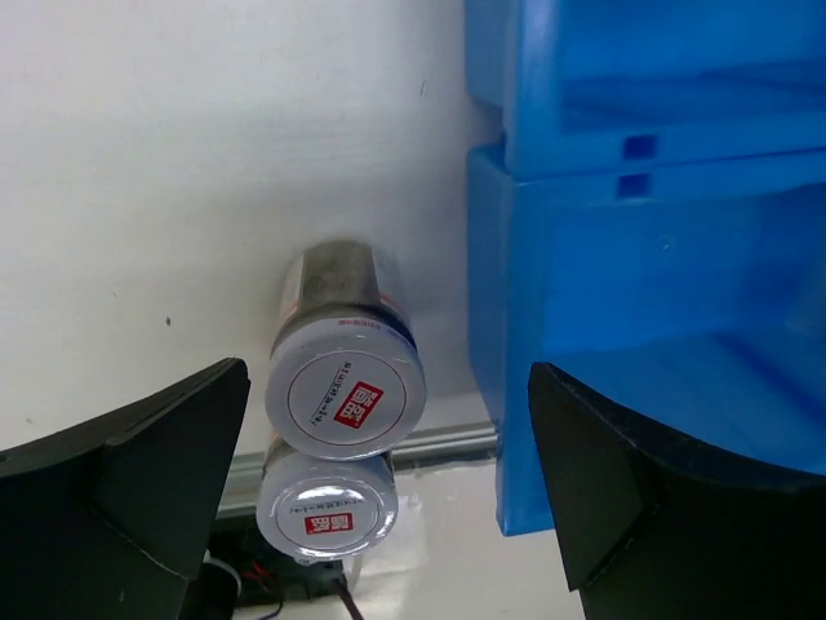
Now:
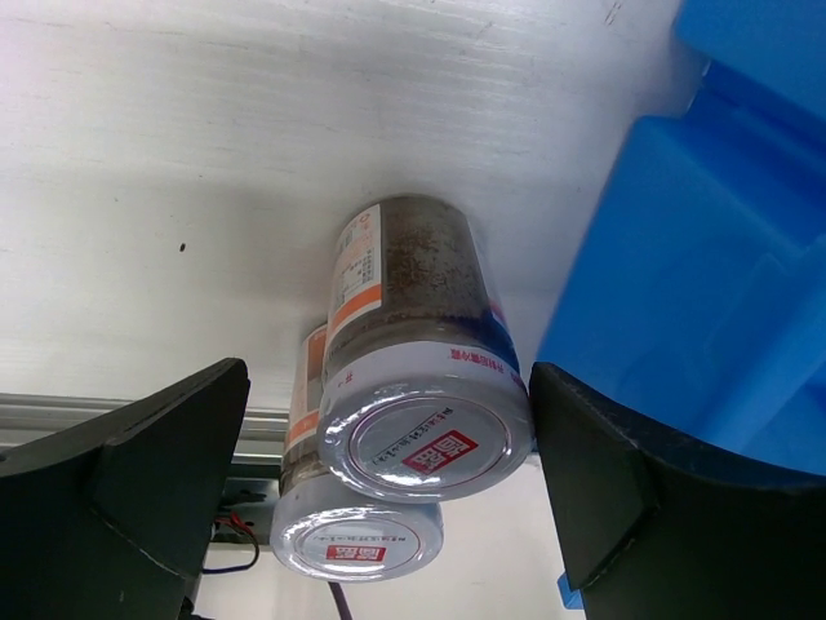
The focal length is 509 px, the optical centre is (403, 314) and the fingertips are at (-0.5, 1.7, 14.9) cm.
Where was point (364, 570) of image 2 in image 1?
[343, 544]
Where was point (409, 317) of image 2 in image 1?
[315, 309]
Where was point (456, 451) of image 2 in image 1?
[369, 401]
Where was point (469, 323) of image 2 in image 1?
[361, 307]
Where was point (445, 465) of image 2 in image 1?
[367, 416]
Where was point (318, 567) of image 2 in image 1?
[304, 546]
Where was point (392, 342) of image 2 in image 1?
[302, 325]
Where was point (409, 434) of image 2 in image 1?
[329, 391]
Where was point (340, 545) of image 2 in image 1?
[313, 516]
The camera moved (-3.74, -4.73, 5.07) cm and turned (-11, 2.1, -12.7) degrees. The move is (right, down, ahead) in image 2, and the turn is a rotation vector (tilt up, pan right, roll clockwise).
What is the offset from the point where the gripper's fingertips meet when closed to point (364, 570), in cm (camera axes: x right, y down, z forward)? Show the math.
Same point in image 1: (343, 544)
Lens distortion: small
With the camera's turn undone = (343, 544) rotated by (11, -2.1, 12.7) degrees = (292, 417)
Shift in y = 417 - 570 = -153 px
Pixels from centre = 417 - 314 = 103 px
Depth = (focal length × move down - pixels from centre × move ahead) / shift = (509 × (-4.73) - 103 × 5.07) / (-153) = (-2407.57 - 522.21) / (-153) = -2929.78 / (-153) = 19.1 cm
Right of the camera = (x - centre x) × depth / focal length = (364 - 403) × 19.1 / 509 = -1.5 cm
Down from the camera = (y - centre y) × depth / focal length = (570 - 314) × 19.1 / 509 = 9.6 cm
Offset = (right, down, depth) - fingertips = (-1.5, 9.6, 19.1) - (-0.5, 1.7, 14.9) = (-1.0, 7.9, 4.2) cm
Between the fingers? no
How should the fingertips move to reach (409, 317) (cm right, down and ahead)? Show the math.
Same point in image 1: (315, 309)
Lens distortion: small
With the camera's turn undone = (315, 309) rotated by (11, -2.1, 12.7) degrees = (308, 188)
Shift in y = 188 - 317 = -129 px
Pixels from centre = 188 - 314 = -126 px
Depth = (focal length × move down - pixels from centre × move ahead) / shift = (509 × (-4.73) - (-126) × 5.07) / (-129) = (-2407.57 - (-638.82)) / (-129) = -1768.75 / (-129) = 13.7 cm
Right of the camera = (x - centre x) × depth / focal length = (409 - 403) × 13.7 / 509 = 0.2 cm
Down from the camera = (y - centre y) × depth / focal length = (317 - 314) × 13.7 / 509 = 0.1 cm
Offset = (right, down, depth) - fingertips = (0.2, 0.1, 13.7) - (-0.5, 1.7, 14.9) = (0.7, -1.6, -1.2) cm
Between the fingers? no
